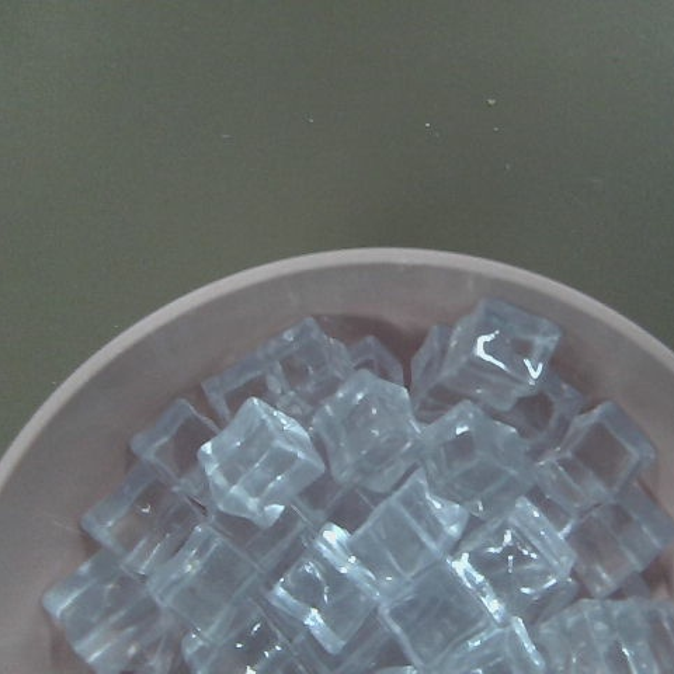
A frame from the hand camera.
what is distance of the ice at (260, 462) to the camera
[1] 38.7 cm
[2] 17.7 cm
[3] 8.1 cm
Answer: [2] 17.7 cm
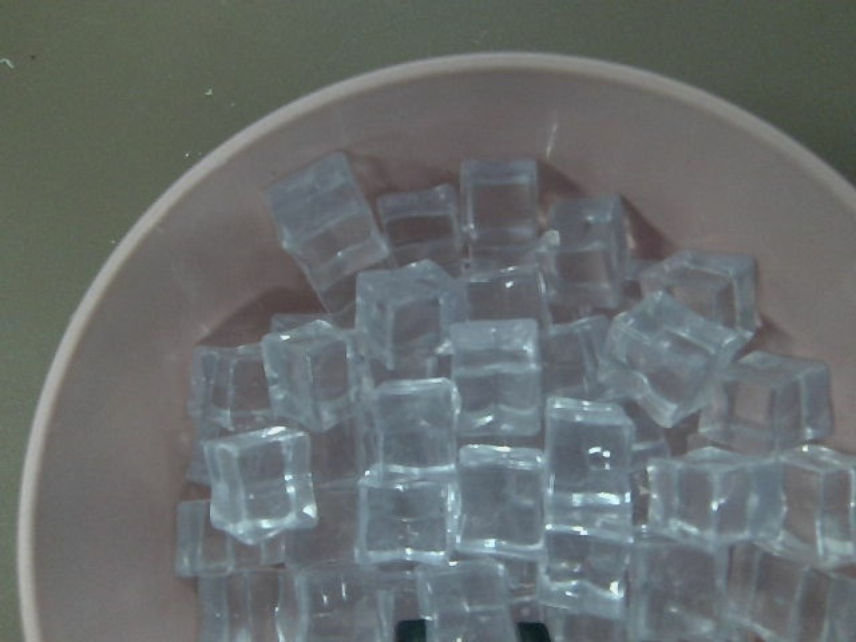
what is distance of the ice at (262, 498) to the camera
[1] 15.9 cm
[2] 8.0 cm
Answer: [1] 15.9 cm
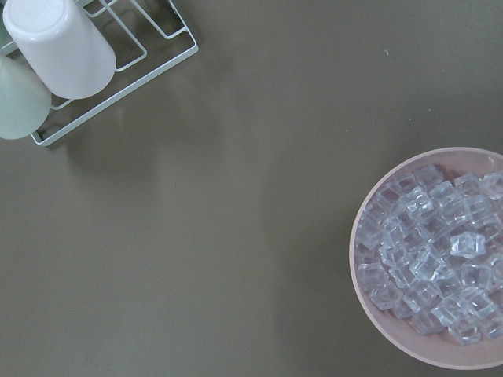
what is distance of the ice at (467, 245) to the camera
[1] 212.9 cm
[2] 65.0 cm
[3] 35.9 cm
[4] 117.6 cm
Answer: [3] 35.9 cm
